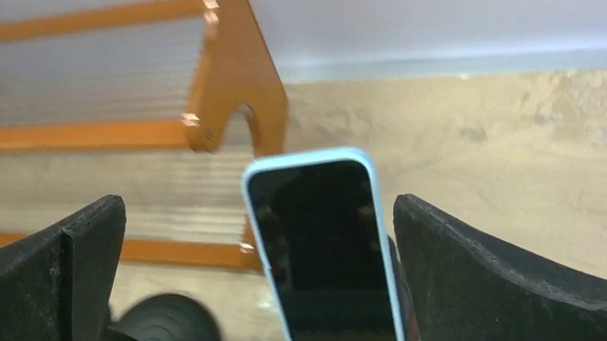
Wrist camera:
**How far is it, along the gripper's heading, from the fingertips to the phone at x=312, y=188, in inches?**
~2.5 inches

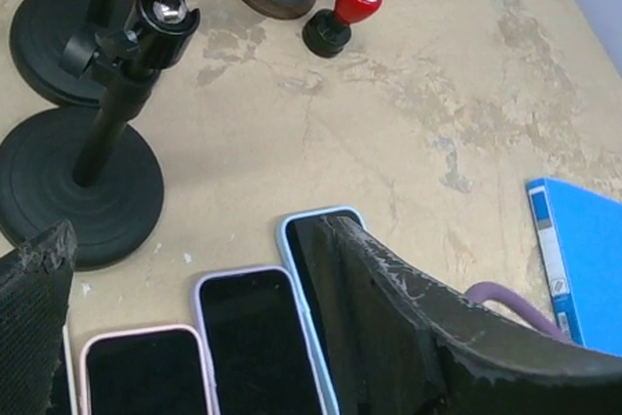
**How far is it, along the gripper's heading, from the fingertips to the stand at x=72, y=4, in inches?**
~11.1 inches

